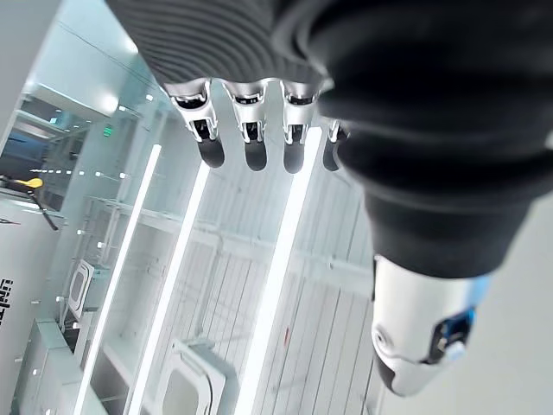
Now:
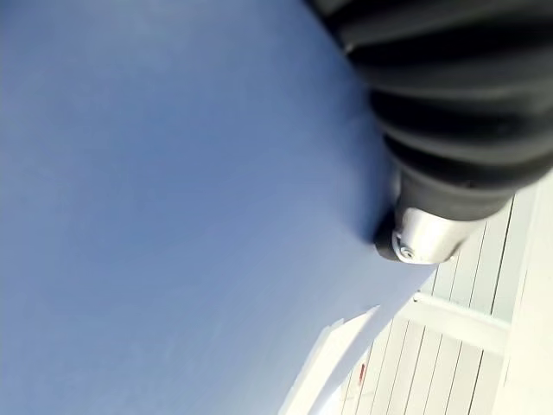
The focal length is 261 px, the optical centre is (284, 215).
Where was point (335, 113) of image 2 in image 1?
out of view
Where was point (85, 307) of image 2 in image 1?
out of view
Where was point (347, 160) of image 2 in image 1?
out of view
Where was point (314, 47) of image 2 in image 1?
out of view
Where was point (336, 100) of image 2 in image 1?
out of view
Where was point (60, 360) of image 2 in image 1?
out of view
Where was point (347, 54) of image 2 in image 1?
out of view
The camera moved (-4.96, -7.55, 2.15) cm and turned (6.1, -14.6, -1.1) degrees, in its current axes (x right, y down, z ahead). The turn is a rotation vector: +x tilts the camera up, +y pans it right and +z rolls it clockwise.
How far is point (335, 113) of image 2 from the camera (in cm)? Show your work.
Same point in image 1: out of view, so can't triangulate
Estimated depth ≈ 6.7 cm
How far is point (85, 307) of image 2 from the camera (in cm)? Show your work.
Same point in image 1: out of view, so can't triangulate
Estimated depth ≈ 4.9 cm
